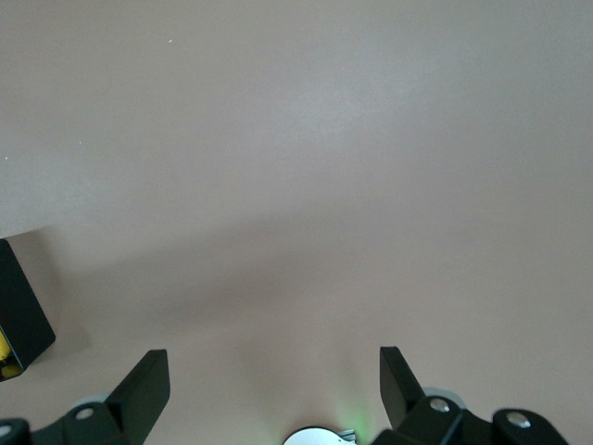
From the lens, the surface at (169, 258) is about 67 centimeters away.
From the viewpoint of this photo, the surface at (370, 387) is 72 centimeters away.
The surface at (403, 53) has a depth from the camera of 60 centimeters.
When the surface at (384, 53) and the surface at (550, 411) are compared by distance to the camera, the closer is the surface at (384, 53).
Of the two, the surface at (578, 366) and the surface at (270, 65), the one nearest the camera is the surface at (270, 65).
